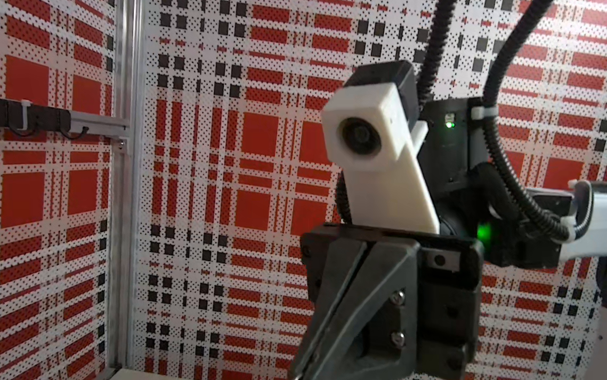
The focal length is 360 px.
Of the point at (62,317) and the point at (323,245), the lower depth value goes to the point at (323,245).
Given the point at (581,174) and the point at (566,246), the farther one from the lens is the point at (581,174).
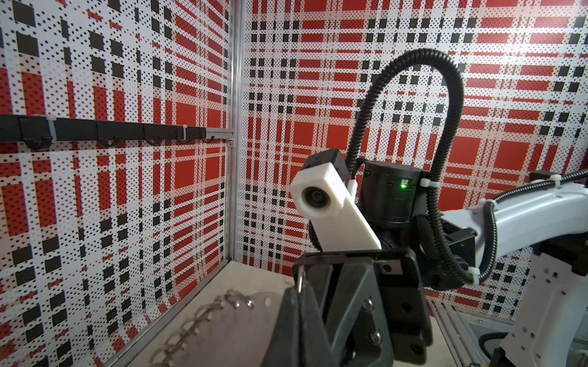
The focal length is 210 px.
Of the point at (202,131) and the point at (287,21), the lower depth value goes to the point at (202,131).
Given the point at (88,229) and the point at (522,32), the farther one from the lens is the point at (522,32).
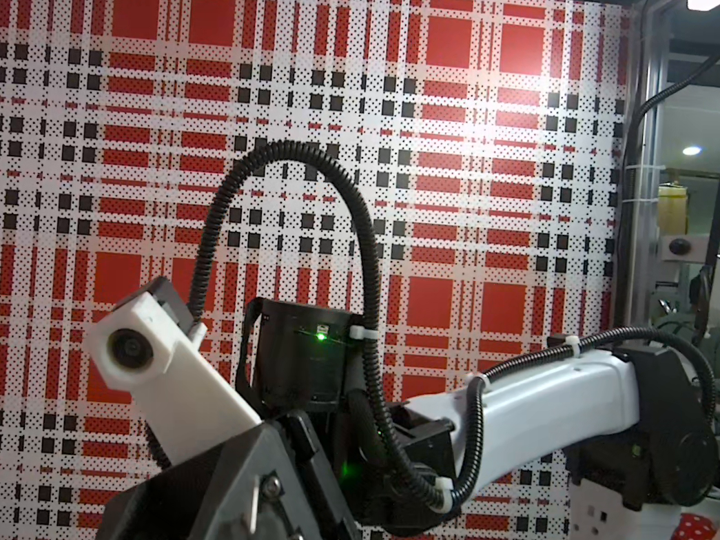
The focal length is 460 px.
Of the point at (645,358) and the point at (481,421), the lower depth value goes to the point at (481,421).
Given the point at (671,390) and the point at (432,387), the farther one from the lens is the point at (432,387).
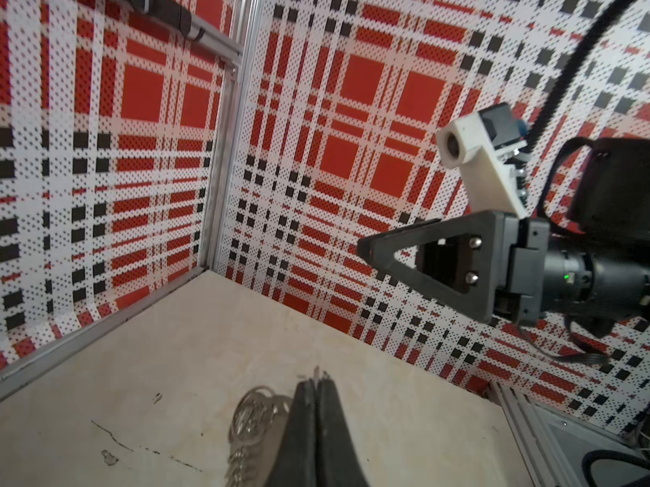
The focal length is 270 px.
Of the point at (560,455) and the point at (525,313), the lower depth value goes to the point at (525,313).
Given the point at (78,128) and the point at (602,189), the farther one from the lens is the point at (78,128).
